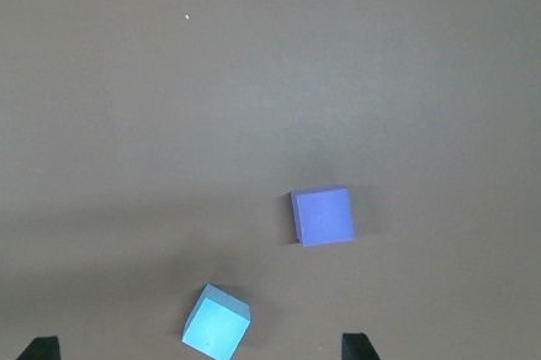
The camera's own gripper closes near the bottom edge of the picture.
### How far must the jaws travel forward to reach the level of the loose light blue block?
37.1 centimeters

